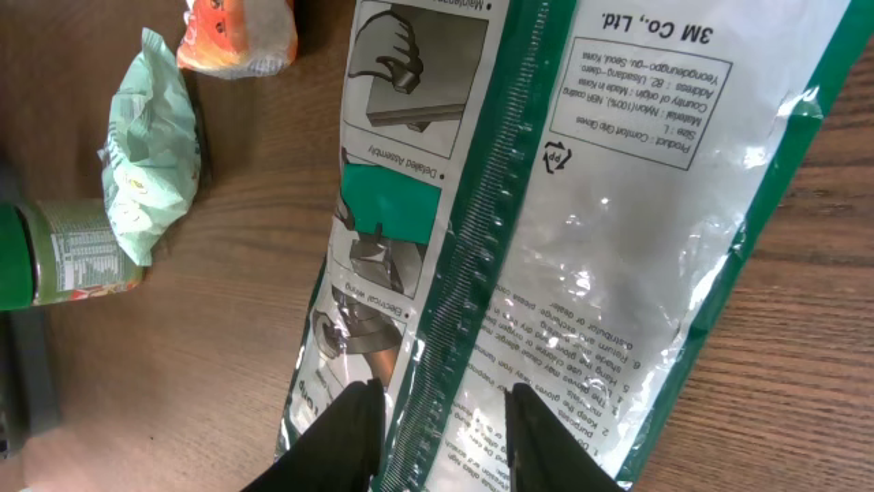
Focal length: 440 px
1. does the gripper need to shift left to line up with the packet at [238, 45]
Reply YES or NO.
YES
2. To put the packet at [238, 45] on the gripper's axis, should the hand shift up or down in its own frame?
up
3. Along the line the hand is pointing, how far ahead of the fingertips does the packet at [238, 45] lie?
10.0 cm
